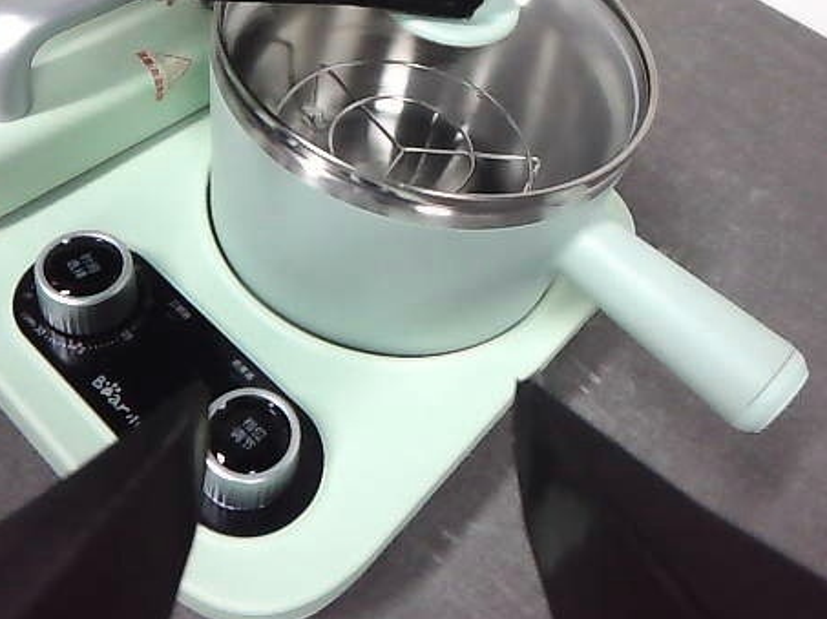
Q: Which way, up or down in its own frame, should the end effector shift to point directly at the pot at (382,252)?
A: In the tool frame, pointing straight at the pot at (382,252) requires the gripper to move down.
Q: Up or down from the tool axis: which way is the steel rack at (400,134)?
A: To aim directly at the steel rack at (400,134), the end effector must shift, in its own frame, down.
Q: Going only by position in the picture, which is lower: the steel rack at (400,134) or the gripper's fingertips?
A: In the picture, the gripper's fingertips appear lower than the steel rack at (400,134).
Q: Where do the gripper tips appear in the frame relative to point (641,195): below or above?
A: In the frame, the gripper tips are below point (641,195).
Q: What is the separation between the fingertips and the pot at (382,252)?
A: Straight-line range from the fingertips to the pot at (382,252): 5.5 inches.
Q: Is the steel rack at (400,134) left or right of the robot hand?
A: Relative to the gripper, the steel rack at (400,134) is on the right.
